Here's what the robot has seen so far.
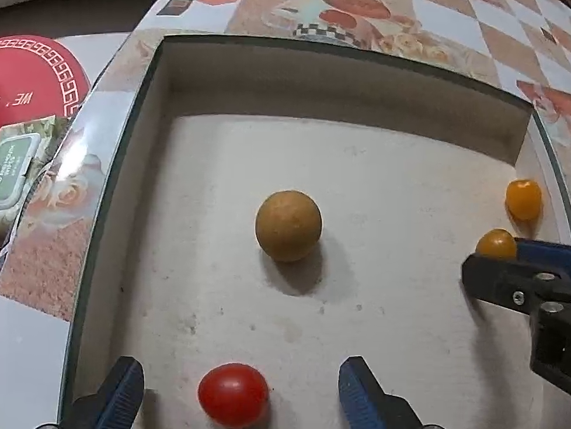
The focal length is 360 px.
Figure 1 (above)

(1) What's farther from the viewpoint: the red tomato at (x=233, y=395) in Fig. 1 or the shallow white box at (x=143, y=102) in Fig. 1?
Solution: The shallow white box
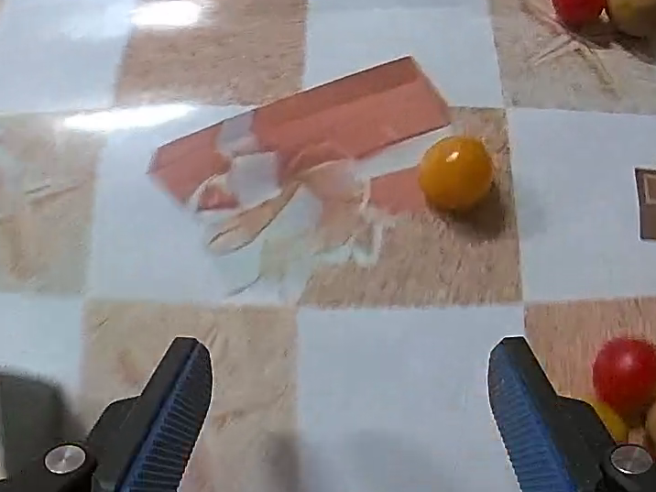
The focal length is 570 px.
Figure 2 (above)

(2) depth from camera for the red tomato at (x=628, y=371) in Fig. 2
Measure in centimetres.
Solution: About 13.6 centimetres
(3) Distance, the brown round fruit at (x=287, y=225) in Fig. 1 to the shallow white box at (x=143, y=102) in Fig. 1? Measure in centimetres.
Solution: About 8.2 centimetres
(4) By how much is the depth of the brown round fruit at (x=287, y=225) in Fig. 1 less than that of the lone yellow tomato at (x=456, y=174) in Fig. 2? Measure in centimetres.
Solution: 3.0 centimetres
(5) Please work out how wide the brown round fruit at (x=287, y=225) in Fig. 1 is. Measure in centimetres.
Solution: About 2.5 centimetres
